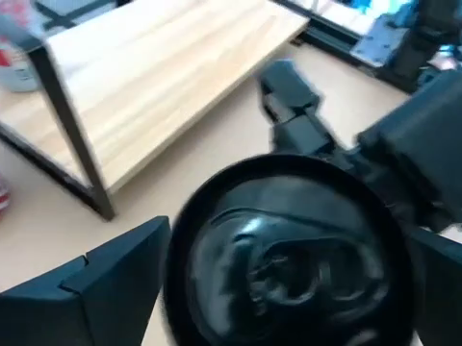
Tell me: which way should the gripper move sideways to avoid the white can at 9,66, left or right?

right

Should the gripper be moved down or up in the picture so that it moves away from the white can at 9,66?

down

